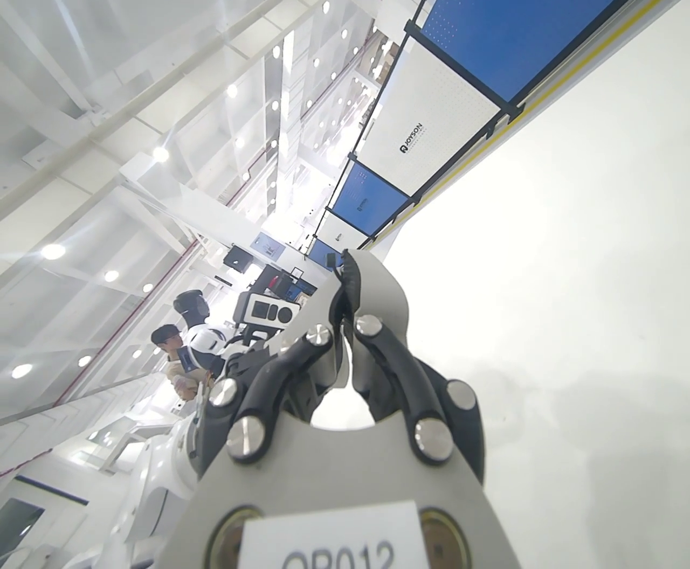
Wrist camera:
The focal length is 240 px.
How far away from the viewer does the spot at (199, 309) sit? Tell me briefly.
Depth: 4.3 feet.

Is the spot at (452, 310) less than 0.4 feet away from where the picture was taken?
no

Which is nearest the camera out of the spot at (485, 234) and the spot at (170, 292)? Answer in a sentence.
The spot at (485, 234) is closer to the camera.

Between the spot at (466, 64) and the spot at (103, 260), which is at greater depth? Answer in a sentence.
The spot at (103, 260) lies farther out.

How distant is the spot at (452, 310) from the spot at (485, 234)? Tell me briefly.
Just about 0.4 feet.

Quick one: depth of the spot at (200, 171)? Answer in a sentence.
The depth is 13.4 feet.

How far is the spot at (103, 260) to the spot at (170, 292)? Tell me briefly.
roughly 3.7 feet

